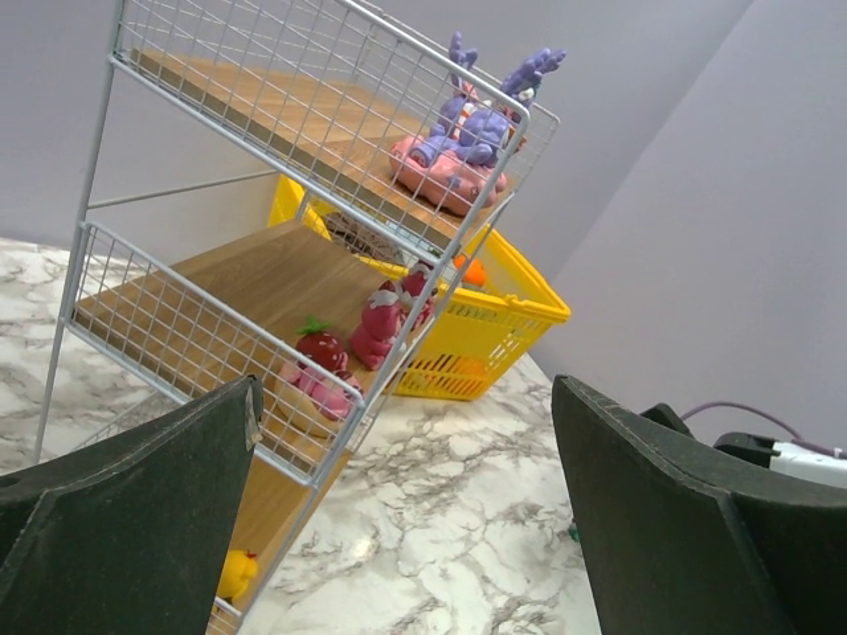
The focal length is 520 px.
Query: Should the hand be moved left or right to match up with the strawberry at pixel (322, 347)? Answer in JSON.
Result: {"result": "left"}
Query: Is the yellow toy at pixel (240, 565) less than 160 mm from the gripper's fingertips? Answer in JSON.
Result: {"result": false}
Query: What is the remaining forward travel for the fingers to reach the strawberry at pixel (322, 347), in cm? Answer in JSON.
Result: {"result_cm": 12.2}
